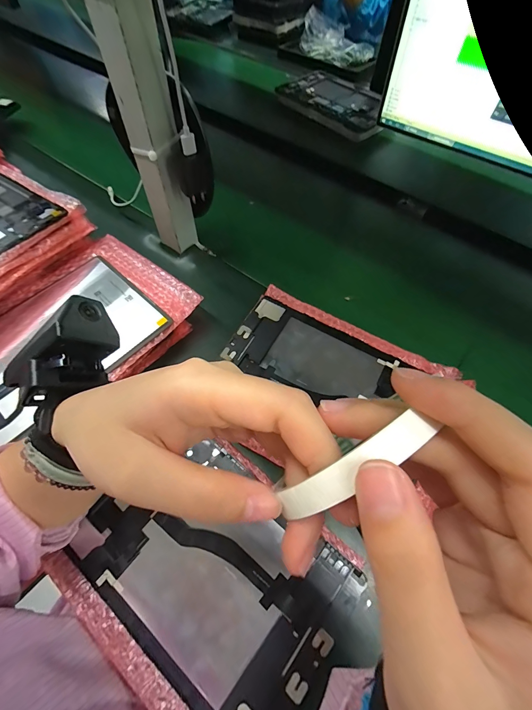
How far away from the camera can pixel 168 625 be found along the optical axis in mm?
274

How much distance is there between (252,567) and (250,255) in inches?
16.74

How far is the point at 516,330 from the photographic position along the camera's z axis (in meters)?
0.450

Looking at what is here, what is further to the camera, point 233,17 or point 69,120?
point 233,17

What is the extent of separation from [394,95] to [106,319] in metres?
0.548

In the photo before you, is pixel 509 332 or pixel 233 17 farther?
pixel 233 17

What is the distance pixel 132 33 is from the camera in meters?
0.272

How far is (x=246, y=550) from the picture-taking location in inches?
11.67

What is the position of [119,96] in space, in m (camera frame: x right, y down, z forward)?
(-0.146, -0.257, 0.316)

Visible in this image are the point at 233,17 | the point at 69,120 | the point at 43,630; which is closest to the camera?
the point at 43,630

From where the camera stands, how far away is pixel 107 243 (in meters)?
0.442

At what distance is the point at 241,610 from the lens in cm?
27.9

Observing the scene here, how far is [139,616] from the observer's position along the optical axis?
10.90 inches

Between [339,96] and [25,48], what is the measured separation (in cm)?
89.8

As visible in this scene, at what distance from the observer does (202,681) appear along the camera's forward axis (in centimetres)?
25.8

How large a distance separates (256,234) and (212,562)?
18.43 inches

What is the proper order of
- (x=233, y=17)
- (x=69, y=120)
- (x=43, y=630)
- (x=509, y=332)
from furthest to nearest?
1. (x=233, y=17)
2. (x=69, y=120)
3. (x=509, y=332)
4. (x=43, y=630)

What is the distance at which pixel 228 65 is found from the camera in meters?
0.923

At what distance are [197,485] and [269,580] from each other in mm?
245

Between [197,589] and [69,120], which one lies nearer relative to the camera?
[197,589]

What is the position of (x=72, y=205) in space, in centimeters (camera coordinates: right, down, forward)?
(-25.5, -19.7, 41.7)

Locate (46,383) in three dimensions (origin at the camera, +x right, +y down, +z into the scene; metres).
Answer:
(-0.109, 0.014, 0.157)

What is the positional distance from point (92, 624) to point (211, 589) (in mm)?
102
